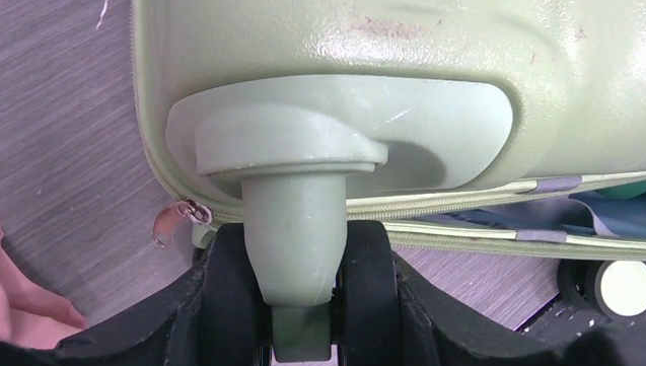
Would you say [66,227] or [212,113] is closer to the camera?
[212,113]

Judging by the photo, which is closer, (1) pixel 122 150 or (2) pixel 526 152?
(2) pixel 526 152

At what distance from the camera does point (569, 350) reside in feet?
0.133

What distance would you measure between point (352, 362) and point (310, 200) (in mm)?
38

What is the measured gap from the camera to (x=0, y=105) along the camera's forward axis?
0.275 m

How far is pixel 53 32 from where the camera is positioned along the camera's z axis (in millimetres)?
286

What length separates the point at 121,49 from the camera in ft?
0.975

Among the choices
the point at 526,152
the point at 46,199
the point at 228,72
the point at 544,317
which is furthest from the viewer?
the point at 544,317

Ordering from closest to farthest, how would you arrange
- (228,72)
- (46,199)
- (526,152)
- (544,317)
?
1. (228,72)
2. (526,152)
3. (46,199)
4. (544,317)

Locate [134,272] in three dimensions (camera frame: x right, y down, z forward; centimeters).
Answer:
(-12.8, 6.1, 29.0)

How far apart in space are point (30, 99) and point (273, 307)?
26.2cm

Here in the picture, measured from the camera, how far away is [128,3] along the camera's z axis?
0.300 m

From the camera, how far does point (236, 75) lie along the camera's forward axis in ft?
0.311

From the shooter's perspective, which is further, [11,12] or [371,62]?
[11,12]

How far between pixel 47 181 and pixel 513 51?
0.936 feet

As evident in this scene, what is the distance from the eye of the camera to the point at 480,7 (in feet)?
0.358

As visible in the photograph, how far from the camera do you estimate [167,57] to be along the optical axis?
9.7 centimetres

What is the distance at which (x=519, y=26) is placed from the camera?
4.47 inches

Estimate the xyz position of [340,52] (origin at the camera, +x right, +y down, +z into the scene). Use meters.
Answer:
(0.004, -0.028, 0.095)

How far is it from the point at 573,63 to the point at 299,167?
8.4 centimetres

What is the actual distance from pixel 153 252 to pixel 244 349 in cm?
22.0

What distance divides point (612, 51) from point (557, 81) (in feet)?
0.090

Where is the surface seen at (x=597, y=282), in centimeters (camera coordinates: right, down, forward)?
(22.2, 8.1, 35.6)
